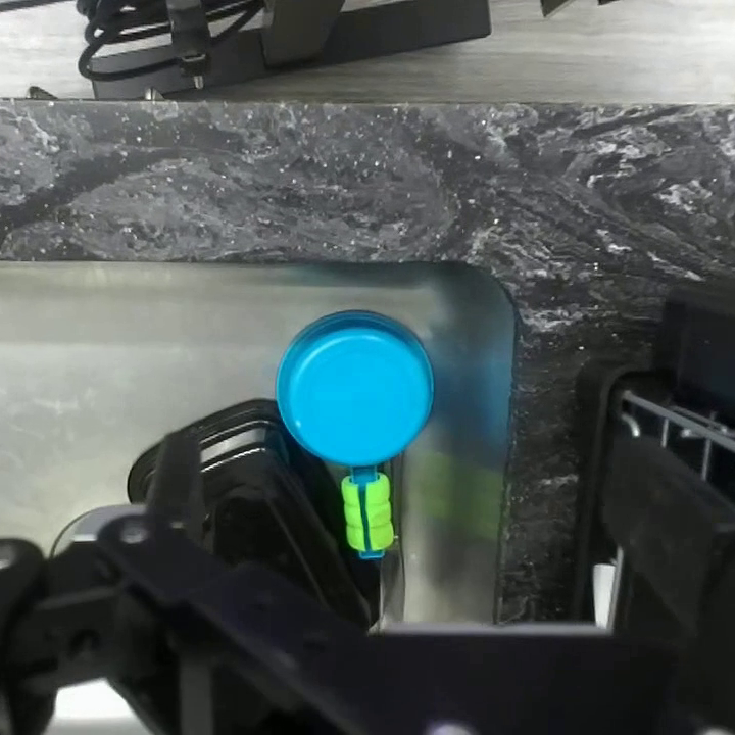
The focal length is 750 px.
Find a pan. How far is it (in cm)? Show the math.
Pixel: (354, 393)
Edges: (278, 410), (406, 445)
Size in pixels = sqrt((406 - 278)^2 + (445 - 410)^2) = 133 px
True size: about 9.7 cm
Depth = focal length * true size / size in pixels = 750 * 9.7 / 133 = 54.7 cm
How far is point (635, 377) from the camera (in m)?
0.392
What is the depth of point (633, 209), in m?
0.411
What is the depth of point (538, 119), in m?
0.396
